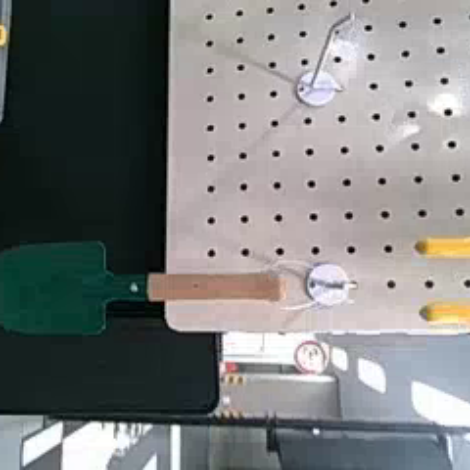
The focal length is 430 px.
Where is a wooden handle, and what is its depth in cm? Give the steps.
Pixel: (261, 286)
Edges: (147, 286), (282, 286)
Size in pixels = 282 - 147 = 135 px
Real size ≈ 8.7 cm
Distance from the camera = focal length × real size / size in pixels = 430 × 8.7 / 135 = 27.7 cm
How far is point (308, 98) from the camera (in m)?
0.38
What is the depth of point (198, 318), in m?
0.36
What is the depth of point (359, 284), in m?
0.34
